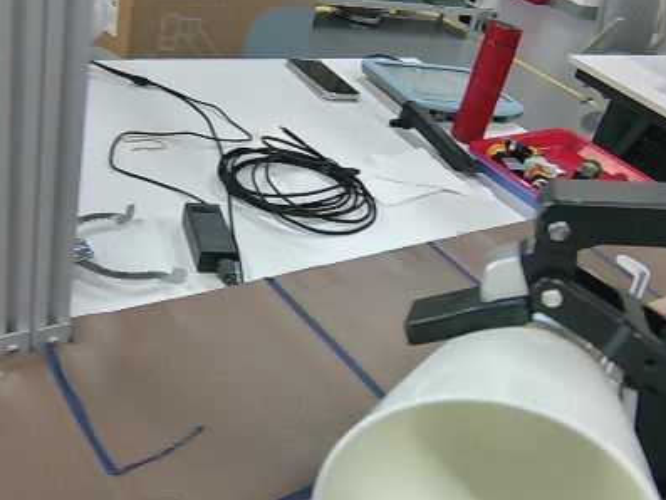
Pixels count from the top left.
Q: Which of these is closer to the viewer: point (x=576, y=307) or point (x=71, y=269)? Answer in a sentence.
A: I'd say point (x=576, y=307).
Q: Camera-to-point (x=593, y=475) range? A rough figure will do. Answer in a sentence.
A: Point (x=593, y=475) sits about 193 mm away.
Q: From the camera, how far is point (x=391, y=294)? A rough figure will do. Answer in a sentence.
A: It's roughly 824 mm from the lens.
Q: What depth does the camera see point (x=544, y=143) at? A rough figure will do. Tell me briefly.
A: 1433 mm from the camera.
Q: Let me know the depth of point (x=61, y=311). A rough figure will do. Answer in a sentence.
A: Its depth is about 620 mm.
